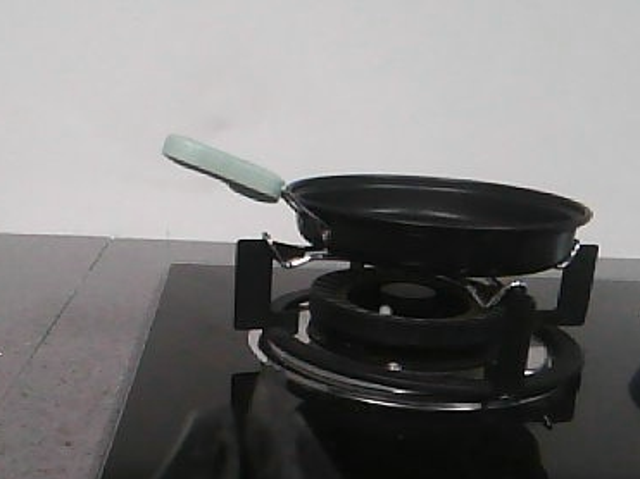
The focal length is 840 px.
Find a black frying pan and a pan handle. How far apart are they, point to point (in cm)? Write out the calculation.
Black frying pan: pixel (416, 231), depth ≈ 39.5 cm
Pan handle: pixel (250, 180), depth ≈ 40.4 cm
Offset across the image ≈ 8.1 cm
Depth offset = 40.4 - 39.5 = 0.9 cm
Distance = √(offset across the image² + depth offset²) = √(8.1² + 0.9²) = 8.1 cm
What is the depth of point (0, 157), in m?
0.721
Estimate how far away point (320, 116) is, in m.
0.716
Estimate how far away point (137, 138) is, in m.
0.719
